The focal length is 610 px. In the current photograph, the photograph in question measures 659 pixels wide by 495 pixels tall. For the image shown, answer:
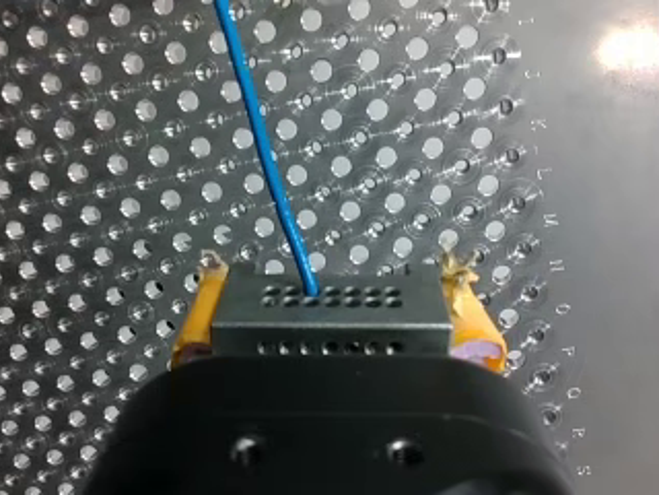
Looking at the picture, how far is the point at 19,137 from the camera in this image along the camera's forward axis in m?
0.29

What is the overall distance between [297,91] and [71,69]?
102 millimetres

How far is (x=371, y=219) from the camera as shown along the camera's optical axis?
27.2 centimetres

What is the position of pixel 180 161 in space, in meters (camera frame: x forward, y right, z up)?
(0.278, -0.067, 0.038)

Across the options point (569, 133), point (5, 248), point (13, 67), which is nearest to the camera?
point (569, 133)

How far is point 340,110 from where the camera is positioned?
262mm

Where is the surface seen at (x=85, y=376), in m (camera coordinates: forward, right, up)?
(0.312, -0.123, -0.065)

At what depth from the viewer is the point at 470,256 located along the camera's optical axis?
0.888ft

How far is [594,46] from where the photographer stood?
0.24 metres

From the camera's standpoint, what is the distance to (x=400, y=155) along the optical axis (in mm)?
264

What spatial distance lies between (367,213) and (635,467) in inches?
6.71

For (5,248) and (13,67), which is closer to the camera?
(13,67)

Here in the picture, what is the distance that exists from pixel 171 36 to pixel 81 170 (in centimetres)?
7.5

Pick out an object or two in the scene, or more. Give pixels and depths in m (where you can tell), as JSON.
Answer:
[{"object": "dark connector", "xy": [332, 310], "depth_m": 0.109}, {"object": "blue cable", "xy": [262, 145]}]

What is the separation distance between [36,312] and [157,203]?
89mm

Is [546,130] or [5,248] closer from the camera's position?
[546,130]

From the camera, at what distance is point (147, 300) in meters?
0.30

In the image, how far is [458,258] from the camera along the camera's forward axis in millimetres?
269
